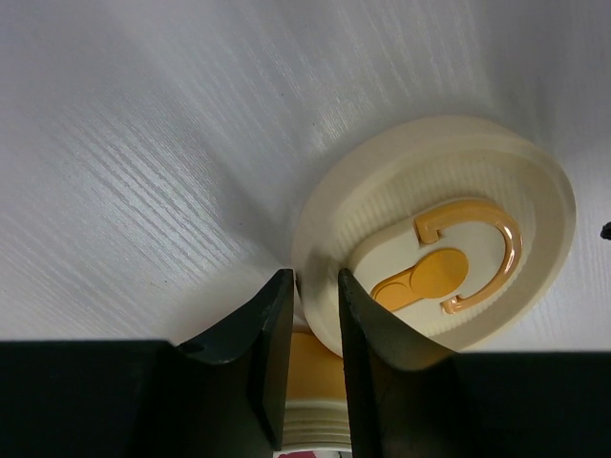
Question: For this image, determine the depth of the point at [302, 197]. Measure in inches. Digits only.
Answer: 5.5

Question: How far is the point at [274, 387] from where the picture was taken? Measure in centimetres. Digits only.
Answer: 8.2

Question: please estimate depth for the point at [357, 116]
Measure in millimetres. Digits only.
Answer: 127

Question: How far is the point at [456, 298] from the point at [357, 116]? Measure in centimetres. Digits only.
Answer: 8.9

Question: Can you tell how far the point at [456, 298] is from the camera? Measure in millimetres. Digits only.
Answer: 160

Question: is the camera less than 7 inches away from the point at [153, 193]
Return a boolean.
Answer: true

